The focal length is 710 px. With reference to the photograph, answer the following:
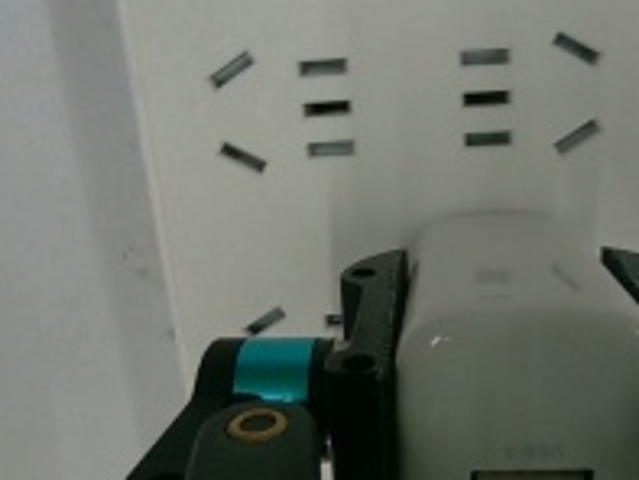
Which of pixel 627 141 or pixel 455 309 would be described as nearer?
pixel 455 309

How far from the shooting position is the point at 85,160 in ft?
0.497

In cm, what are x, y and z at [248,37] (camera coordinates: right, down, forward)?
(-1.0, -3.1, 11.3)

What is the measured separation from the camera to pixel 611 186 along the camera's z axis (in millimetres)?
110

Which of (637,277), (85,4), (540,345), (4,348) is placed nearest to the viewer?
(540,345)

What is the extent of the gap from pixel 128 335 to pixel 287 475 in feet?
0.339

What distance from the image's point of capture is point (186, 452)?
3.04 inches

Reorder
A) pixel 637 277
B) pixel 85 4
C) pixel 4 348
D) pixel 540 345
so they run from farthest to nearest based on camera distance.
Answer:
pixel 4 348 > pixel 85 4 > pixel 637 277 > pixel 540 345

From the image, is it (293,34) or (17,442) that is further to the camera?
(17,442)

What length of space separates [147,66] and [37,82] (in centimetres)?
4.3

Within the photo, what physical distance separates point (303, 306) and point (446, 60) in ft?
0.155

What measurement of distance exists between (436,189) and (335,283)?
0.023m

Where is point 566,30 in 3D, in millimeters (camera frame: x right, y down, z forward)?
(38, -32, 105)

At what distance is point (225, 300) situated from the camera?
0.406ft

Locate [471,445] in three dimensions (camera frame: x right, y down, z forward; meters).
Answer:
(0.016, 0.022, 0.073)

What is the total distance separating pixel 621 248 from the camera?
111mm

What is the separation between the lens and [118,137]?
0.149 meters

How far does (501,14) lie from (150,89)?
0.056 meters

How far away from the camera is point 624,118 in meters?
0.107

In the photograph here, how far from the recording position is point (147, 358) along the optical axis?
0.161 metres

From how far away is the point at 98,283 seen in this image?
0.518 ft

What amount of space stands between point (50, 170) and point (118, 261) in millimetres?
22

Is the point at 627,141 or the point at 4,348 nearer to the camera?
the point at 627,141
